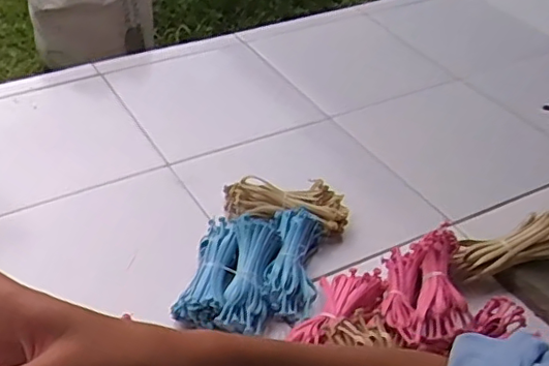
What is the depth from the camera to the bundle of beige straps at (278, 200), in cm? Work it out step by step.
Edge pixels: (223, 189), (348, 212)
True size across the line of sight ≈ 23.1 cm
Size in the image = sqrt((348 - 223)^2 + (212 - 189)^2) = 127 px
Focal length ≈ 610 px
Depth = focal length * true size / size in the image = 610 * 23.1 / 127 = 111.0 cm
